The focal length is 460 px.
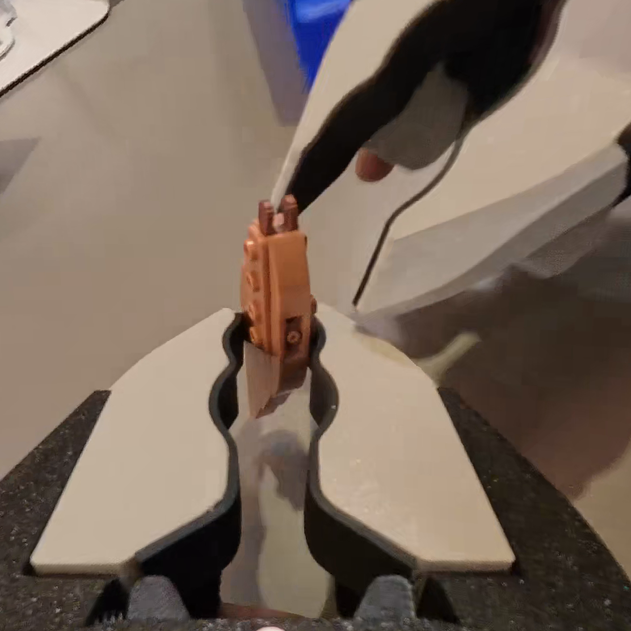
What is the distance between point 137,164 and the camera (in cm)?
28.0

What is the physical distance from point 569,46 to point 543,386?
0.117 meters

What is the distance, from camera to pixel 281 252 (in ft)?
0.331

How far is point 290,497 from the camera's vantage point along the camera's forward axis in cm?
15.7

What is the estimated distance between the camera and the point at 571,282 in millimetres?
198

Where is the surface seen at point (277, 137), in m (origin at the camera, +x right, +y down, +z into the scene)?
(-0.025, -0.105, 0.278)

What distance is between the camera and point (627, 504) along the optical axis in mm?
149

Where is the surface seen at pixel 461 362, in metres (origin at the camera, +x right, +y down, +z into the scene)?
(0.055, 0.019, 0.182)

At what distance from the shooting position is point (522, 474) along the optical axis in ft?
0.253

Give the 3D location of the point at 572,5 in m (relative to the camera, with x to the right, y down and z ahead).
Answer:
(0.046, -0.057, 0.093)

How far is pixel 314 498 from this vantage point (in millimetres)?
71

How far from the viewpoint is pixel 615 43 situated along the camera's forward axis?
8.7 centimetres

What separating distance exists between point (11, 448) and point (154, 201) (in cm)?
14.9

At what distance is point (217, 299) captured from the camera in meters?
0.212
